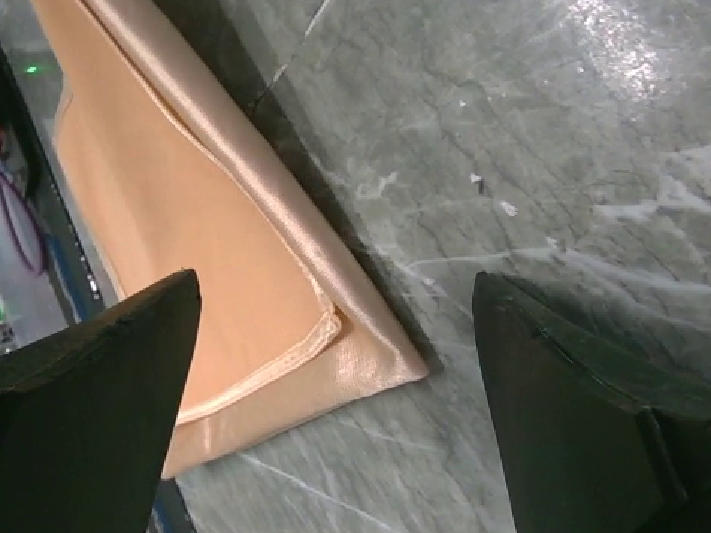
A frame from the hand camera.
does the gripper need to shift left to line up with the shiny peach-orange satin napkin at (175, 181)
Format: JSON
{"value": true}
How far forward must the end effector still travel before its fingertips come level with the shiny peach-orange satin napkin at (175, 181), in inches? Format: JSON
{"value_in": 3.8}
